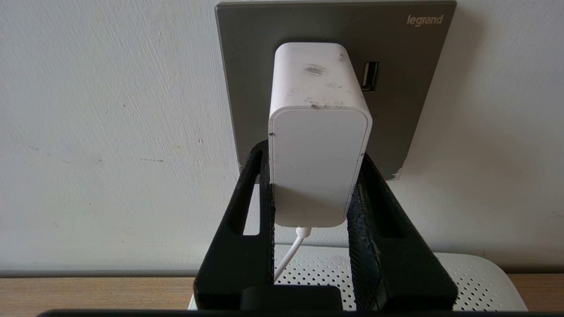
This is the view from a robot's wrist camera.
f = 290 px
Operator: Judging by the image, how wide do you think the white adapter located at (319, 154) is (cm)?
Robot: About 3.1 cm across.
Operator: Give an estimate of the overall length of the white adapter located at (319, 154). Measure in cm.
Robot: I'd guess 7.4 cm.
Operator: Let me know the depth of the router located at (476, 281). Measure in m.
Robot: About 0.195 m from the camera.
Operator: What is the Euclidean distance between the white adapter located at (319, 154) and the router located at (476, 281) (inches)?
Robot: Looks like 7.2 in.
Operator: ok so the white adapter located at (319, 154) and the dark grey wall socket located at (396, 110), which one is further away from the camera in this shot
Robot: The farther one is the dark grey wall socket.
